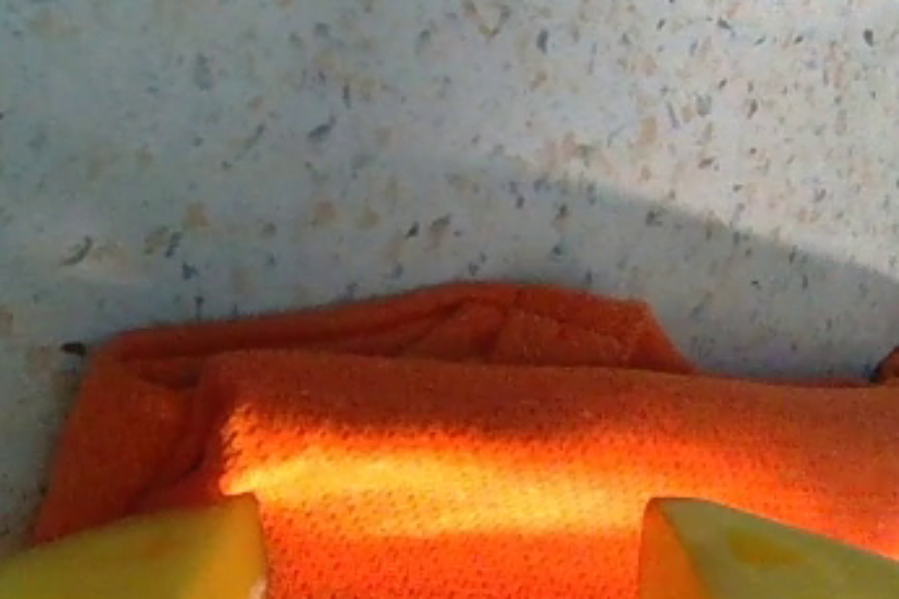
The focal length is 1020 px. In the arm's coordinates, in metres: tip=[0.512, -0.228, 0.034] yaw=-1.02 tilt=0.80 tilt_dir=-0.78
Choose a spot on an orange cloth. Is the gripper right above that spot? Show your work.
Orange cloth: pixel (459, 493)
Going straight down, the gripper lands at: (399, 522)
Offset right in the image ≈ 0.007 m
Offset up in the image ≈ 0.000 m
Image right, in the arm's axes = (cos(yaw), sin(yaw)) = (cos(-1.02), sin(-1.02)) = (0.523, -0.852)
Image up, in the arm's axes = (-sin(yaw), cos(yaw)) = (0.852, 0.523)
Move = offset right × image right + offset up × image up = 0.007 × (0.523, -0.852) + 0.000 × (0.852, 0.523) = (0.004, -0.006) m
New position = tip + move = (0.512, -0.228) + (0.004, -0.006) = (0.516, -0.234) m
Distance to move = √(0.004² + (-0.006)²) = 0.007 m
Lined up (within 0.02 m)? 0.007 < 0.02, so yes
